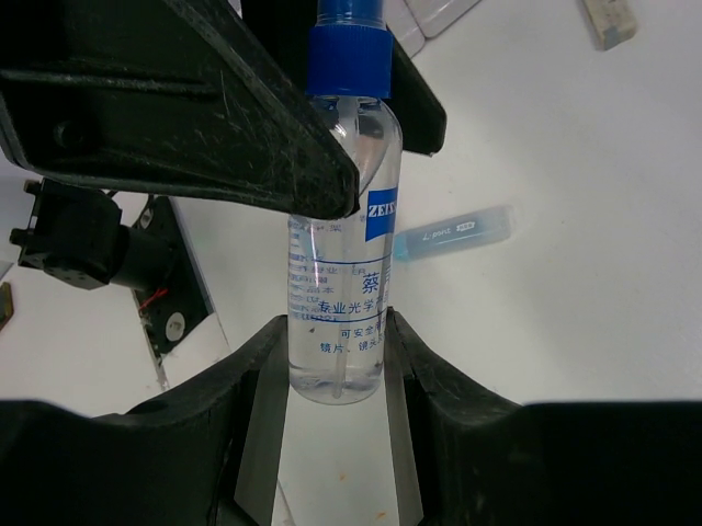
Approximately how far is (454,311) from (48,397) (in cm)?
56.0

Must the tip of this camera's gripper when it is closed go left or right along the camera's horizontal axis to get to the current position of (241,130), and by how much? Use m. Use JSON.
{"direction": "left", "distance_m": 0.018}

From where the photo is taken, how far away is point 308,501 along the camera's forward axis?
31.5cm

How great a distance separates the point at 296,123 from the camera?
8.5 cm

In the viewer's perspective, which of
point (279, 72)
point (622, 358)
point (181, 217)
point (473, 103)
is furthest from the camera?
point (181, 217)

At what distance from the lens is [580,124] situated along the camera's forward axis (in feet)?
0.930

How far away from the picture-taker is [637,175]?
0.256 m

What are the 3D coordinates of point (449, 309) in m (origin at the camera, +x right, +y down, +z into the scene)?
(0.066, 0.030, 0.298)

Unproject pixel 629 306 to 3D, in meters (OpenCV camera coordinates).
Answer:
(0.154, 0.022, 0.240)

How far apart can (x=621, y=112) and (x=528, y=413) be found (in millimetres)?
304

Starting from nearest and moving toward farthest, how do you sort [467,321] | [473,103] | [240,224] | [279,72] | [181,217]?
[279,72]
[467,321]
[473,103]
[240,224]
[181,217]

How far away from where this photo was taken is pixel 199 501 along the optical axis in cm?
6.3

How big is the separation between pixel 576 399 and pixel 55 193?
1.395 ft

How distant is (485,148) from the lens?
31.8 cm

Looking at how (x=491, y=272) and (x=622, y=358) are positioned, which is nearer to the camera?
(x=622, y=358)

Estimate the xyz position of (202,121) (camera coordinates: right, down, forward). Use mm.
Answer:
(-32, -31, 92)

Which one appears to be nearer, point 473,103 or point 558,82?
point 558,82

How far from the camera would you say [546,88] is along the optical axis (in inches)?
11.96

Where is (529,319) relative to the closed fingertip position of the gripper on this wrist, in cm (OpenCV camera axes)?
(11.4, 1.4, 11.8)

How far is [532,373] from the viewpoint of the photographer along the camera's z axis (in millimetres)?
257

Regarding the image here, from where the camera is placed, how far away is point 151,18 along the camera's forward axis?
85 mm

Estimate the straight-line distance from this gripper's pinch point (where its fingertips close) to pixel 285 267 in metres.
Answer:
0.252

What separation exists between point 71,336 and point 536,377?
58.4 cm

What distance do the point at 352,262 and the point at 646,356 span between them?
0.199 metres

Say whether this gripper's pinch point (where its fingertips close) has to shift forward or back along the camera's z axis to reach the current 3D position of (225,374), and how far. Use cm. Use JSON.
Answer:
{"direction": "back", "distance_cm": 5.7}

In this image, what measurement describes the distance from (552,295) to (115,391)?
0.465 metres

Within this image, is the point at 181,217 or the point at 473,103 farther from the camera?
the point at 181,217
